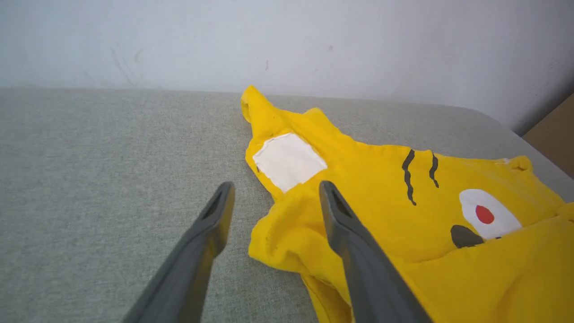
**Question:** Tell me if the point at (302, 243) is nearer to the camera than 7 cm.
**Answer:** nope

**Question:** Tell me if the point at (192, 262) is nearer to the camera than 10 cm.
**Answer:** yep

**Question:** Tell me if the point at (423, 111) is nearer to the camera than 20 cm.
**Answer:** nope

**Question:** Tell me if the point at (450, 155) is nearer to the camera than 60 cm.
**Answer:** yep

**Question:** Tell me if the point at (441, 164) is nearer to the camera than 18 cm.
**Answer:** nope

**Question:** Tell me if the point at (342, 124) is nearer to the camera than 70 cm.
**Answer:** yep

